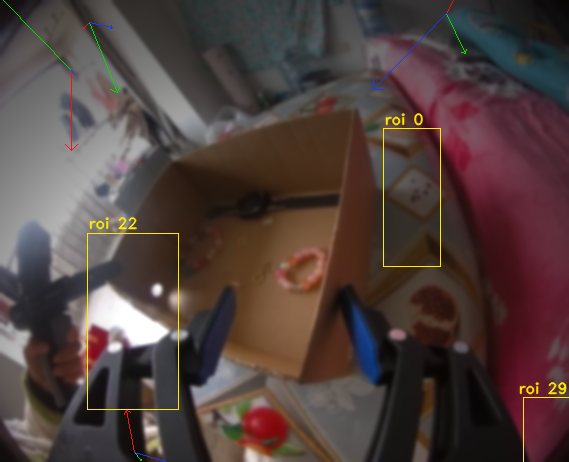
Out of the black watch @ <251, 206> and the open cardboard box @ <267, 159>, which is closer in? the open cardboard box
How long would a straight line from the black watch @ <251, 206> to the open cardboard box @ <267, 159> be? 7.6 cm
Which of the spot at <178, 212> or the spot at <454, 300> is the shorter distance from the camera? the spot at <454, 300>
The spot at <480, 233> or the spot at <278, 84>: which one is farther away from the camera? the spot at <278, 84>
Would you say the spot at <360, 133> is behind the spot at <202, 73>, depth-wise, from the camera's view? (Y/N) N
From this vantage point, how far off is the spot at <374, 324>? 8.0 cm
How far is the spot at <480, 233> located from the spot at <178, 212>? 43.7 cm
